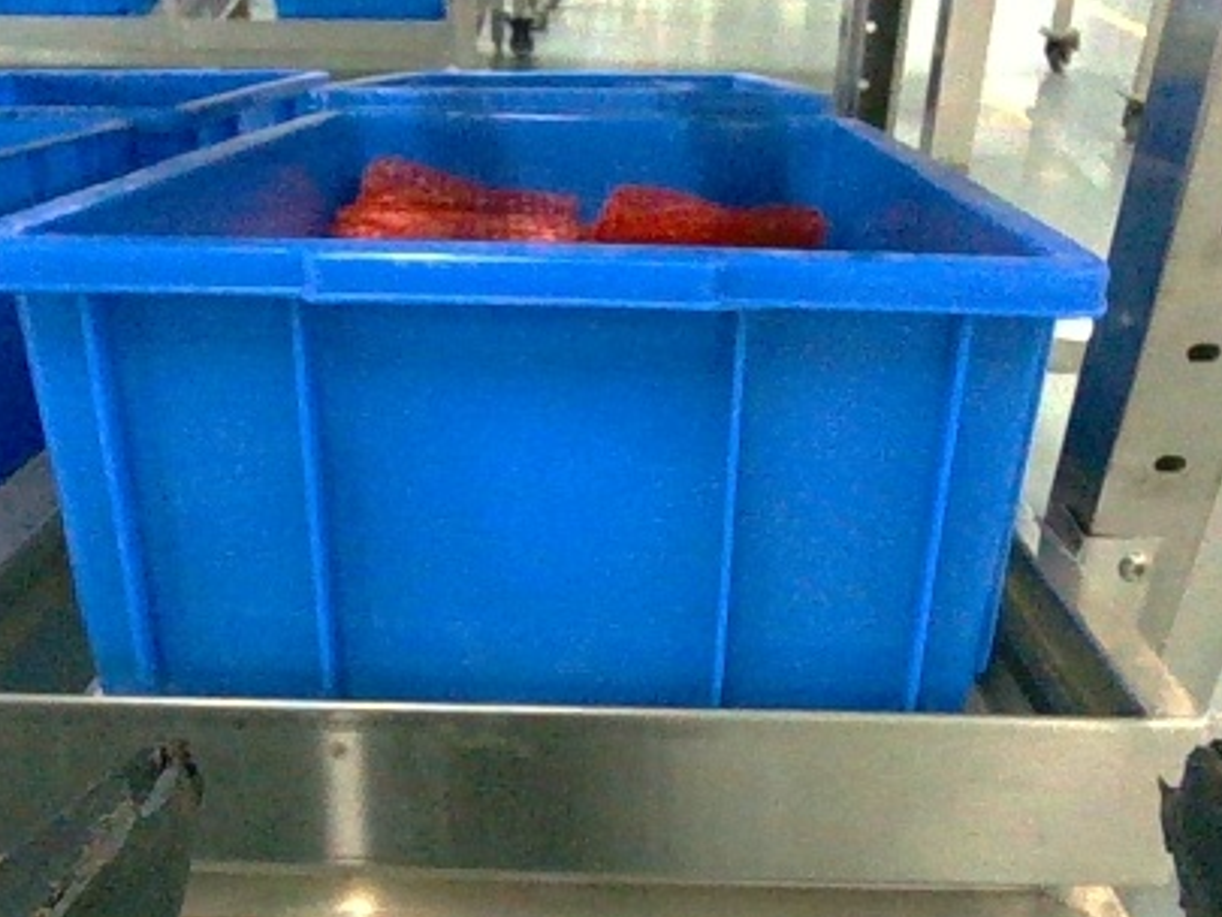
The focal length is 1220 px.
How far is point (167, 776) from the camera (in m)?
0.09
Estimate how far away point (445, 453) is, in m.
0.39
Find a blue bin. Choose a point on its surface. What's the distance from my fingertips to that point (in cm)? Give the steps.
Where the fingertips would meet: at (672, 781), depth ≈ 10.1 cm
Blue bin: at (381, 472), depth ≈ 39.0 cm
Ahead = object depth - fingertip depth = 39.0 - 10.1 = 28.9 cm
Right of the fingertips ≈ -6.8 cm
Down from the fingertips ≈ -3.4 cm
Straight-line distance = √(ahead² + right² + down²) = √(28.9² + (-6.8)² + (-3.4)²) = 29.9 cm
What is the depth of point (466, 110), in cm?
80.6
